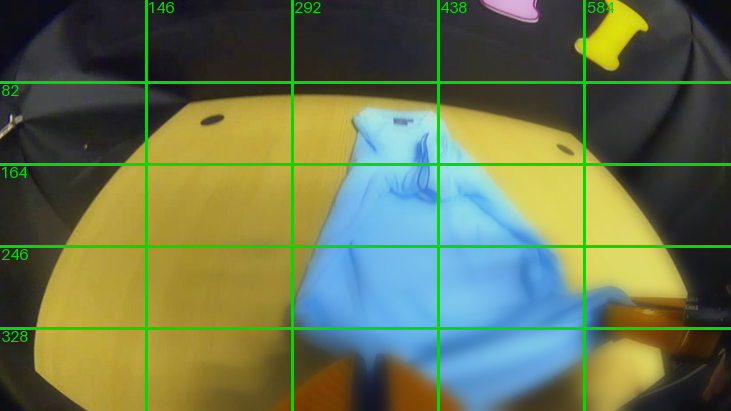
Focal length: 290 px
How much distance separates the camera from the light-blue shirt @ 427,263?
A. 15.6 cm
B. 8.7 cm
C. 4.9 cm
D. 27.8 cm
D. 27.8 cm
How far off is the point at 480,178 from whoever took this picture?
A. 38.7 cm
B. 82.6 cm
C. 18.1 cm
A. 38.7 cm
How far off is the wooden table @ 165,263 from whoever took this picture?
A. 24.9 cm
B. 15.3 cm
A. 24.9 cm
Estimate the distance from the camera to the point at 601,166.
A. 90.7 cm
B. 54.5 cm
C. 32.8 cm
B. 54.5 cm
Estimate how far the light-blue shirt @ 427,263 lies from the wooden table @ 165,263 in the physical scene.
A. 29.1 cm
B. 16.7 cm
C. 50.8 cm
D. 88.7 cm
A. 29.1 cm
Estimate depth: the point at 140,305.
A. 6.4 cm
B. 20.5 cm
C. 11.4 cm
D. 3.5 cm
B. 20.5 cm
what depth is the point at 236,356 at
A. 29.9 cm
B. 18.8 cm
B. 18.8 cm
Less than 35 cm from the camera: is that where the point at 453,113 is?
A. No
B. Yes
A. No
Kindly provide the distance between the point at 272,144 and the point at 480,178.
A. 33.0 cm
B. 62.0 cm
A. 33.0 cm
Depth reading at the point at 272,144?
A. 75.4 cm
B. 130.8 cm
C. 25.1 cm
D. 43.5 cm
D. 43.5 cm
